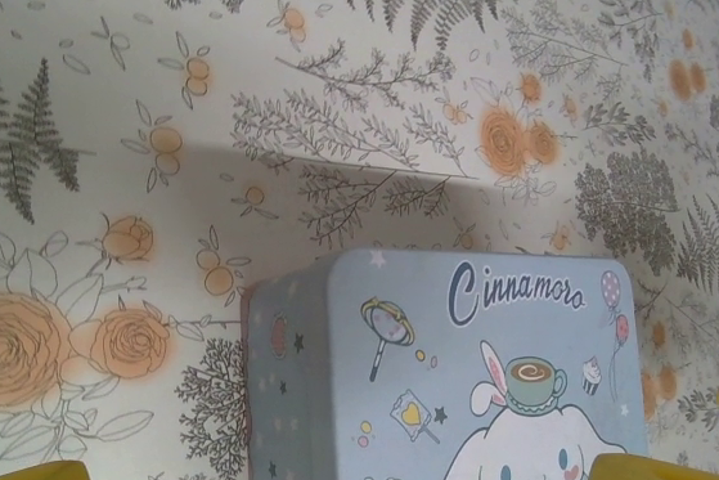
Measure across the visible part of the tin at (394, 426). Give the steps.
True size ≈ 18.1 cm
Edges: (248, 426), (643, 426)
Apparent size = 643 − 248 = 395 px
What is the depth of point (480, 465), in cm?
17.5
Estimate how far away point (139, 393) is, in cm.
18.9
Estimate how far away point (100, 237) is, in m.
0.19
